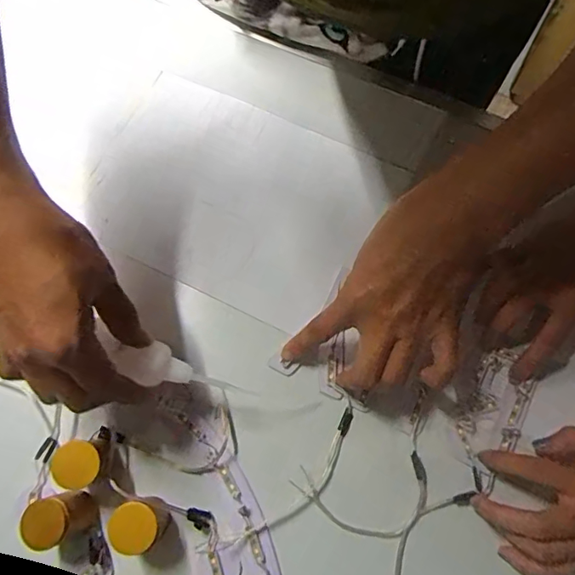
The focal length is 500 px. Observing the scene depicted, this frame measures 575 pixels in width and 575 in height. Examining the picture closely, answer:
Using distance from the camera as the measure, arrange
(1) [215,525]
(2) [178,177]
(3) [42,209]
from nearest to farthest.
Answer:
(3) [42,209] → (1) [215,525] → (2) [178,177]

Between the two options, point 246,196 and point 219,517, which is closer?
point 219,517

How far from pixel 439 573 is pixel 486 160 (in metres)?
0.34

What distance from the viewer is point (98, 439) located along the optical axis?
39.8 centimetres

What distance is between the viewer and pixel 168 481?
39.2 centimetres

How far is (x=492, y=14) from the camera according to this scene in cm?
44.3

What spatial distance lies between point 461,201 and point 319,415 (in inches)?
8.05

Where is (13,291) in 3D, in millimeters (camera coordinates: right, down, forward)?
(-156, 2, 281)

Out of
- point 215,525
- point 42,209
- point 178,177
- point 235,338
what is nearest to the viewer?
point 42,209

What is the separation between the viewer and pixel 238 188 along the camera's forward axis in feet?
1.55

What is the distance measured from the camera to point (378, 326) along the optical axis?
35.3cm

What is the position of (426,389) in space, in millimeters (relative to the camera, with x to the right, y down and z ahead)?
(115, 85, 410)

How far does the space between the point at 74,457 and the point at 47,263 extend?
0.16m

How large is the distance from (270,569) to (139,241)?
0.954ft

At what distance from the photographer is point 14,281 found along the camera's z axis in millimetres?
280

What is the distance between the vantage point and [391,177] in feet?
1.62

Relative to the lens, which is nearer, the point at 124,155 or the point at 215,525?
the point at 215,525

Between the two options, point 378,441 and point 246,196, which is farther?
point 246,196

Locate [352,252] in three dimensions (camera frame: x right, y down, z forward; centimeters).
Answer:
(5.9, -3.2, 44.8)

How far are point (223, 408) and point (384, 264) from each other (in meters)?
0.17

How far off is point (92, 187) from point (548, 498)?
458 mm

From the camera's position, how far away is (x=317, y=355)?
42.2cm

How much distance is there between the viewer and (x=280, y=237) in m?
0.46
